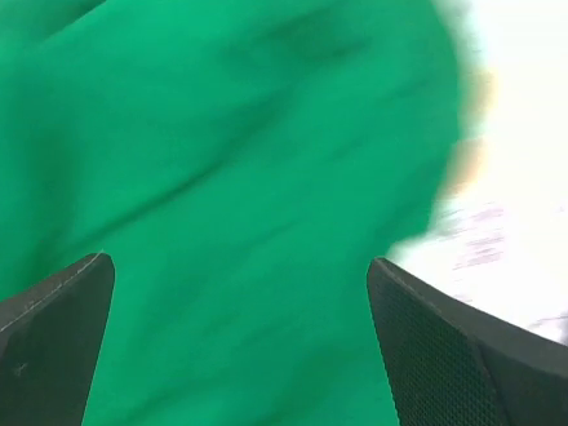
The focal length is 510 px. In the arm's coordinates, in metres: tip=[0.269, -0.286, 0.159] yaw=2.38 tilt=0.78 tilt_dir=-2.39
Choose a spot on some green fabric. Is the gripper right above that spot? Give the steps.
Green fabric: at (208, 94)
Going straight down, the gripper lands at: (226, 213)
Gap right in the image ≈ -0.010 m
Gap up in the image ≈ 0.068 m
Image right, in the arm's axes = (cos(yaw), sin(yaw)) = (cos(2.38), sin(2.38)) = (-0.724, 0.690)
Image up, in the arm's axes = (-sin(yaw), cos(yaw)) = (-0.690, -0.724)
Move = gap right * image right + gap up * image up = -0.010 * (-0.724, 0.690) + 0.068 * (-0.690, -0.724) = (-0.040, -0.056) m
Goal = tip + move = (0.269, -0.286) + (-0.040, -0.056) = (0.229, -0.342) m
Length of the move = sqrt((-0.040)^2 + (-0.056)^2) = 0.069 m
Lined up (within 0.02 m)? 0.069 >= 0.02, so no
